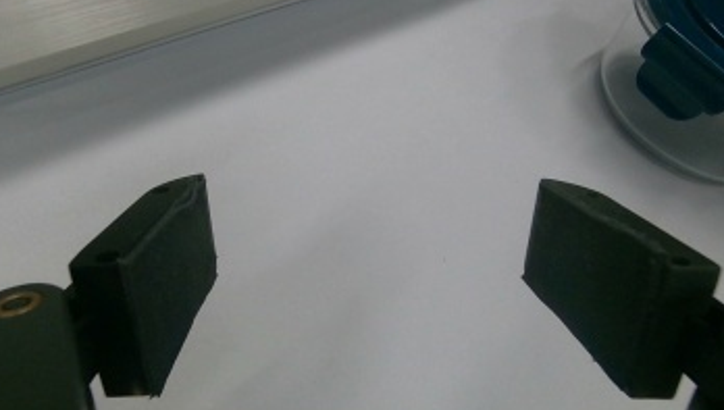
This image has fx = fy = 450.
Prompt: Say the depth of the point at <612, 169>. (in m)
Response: 0.268 metres

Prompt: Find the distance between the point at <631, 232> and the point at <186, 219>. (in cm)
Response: 8.4 centimetres

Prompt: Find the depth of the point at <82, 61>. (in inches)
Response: 8.4 inches

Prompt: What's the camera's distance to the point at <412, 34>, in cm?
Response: 29.3 centimetres

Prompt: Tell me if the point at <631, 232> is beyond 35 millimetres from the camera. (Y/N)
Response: Y

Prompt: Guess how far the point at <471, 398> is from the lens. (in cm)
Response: 17.3 centimetres

